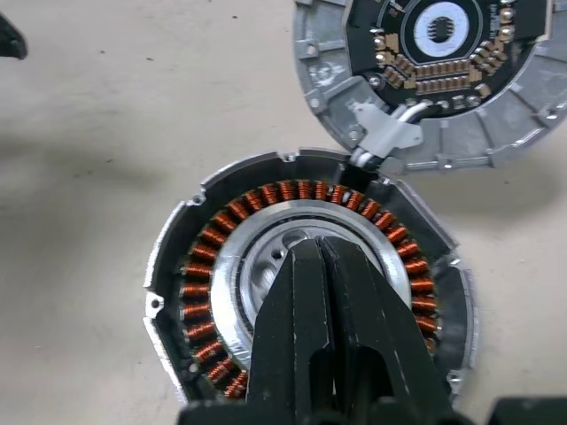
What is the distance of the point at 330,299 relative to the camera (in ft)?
0.247

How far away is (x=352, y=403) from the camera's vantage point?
0.061 metres

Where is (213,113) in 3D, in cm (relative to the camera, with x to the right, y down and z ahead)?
(-3.3, -5.1, 17.5)

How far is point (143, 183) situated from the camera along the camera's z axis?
0.501 ft

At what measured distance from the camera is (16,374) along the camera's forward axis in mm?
115

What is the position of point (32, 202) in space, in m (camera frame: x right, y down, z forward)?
(-0.103, -0.006, 0.144)

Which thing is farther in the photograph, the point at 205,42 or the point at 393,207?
the point at 205,42

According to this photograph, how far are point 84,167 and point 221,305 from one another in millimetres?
96

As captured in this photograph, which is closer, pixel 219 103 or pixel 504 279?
pixel 504 279

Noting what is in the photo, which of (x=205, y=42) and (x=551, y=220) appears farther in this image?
(x=205, y=42)

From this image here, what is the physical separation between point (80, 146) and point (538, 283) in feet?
0.678

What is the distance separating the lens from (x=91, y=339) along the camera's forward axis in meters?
0.122

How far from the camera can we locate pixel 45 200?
0.145 metres

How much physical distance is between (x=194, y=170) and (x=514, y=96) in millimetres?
123

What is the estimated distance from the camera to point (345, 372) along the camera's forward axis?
0.206ft

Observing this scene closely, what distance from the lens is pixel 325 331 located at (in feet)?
0.207

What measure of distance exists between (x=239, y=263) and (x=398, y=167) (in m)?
0.061

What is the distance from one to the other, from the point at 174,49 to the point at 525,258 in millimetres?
203

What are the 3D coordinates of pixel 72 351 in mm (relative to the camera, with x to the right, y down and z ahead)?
(-72, 47, 120)

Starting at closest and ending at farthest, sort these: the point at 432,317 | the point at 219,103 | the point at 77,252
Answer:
the point at 432,317 < the point at 77,252 < the point at 219,103

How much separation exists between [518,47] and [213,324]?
0.412 ft

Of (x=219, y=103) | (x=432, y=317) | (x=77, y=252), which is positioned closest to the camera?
(x=432, y=317)

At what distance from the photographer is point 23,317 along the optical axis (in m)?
0.124
